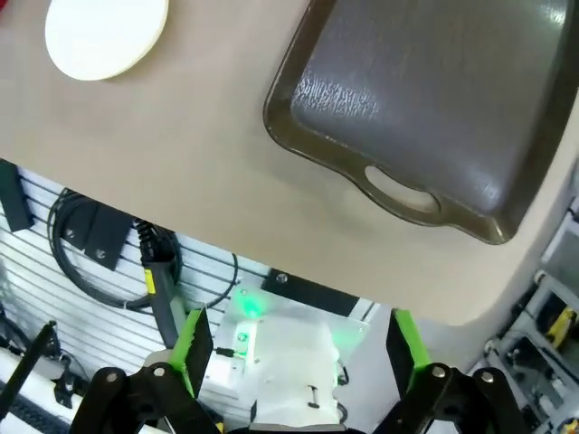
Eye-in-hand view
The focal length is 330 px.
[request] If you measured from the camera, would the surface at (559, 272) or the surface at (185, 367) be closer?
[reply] surface at (185, 367)
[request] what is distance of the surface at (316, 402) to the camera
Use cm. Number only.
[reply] 37.5
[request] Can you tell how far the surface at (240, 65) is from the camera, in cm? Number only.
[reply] 25.2
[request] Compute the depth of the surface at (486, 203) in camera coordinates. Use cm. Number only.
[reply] 30.9
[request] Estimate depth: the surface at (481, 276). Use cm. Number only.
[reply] 34.9
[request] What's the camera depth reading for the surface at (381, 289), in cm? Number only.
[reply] 34.7
